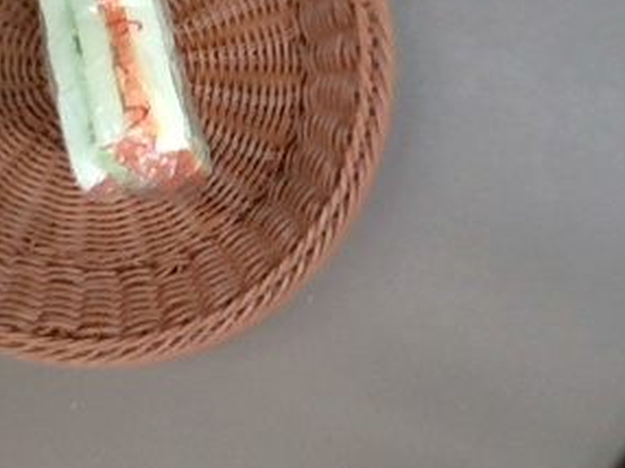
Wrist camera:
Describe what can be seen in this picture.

A long item in clear wrapping, pale green and white with orange-red parts, sits in a brown wicker basket on a plain grey surface.

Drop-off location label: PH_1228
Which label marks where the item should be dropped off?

The drop-off location is labelled PH_1228.

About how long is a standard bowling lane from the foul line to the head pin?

About 18 metres (60 feet)

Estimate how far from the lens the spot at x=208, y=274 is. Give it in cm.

44.9 cm

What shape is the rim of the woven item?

Its rim is curved and looks round.

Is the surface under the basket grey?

Yes, it's grey.

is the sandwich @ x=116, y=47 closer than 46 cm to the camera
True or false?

True

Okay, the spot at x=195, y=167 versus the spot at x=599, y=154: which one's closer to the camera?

The spot at x=195, y=167

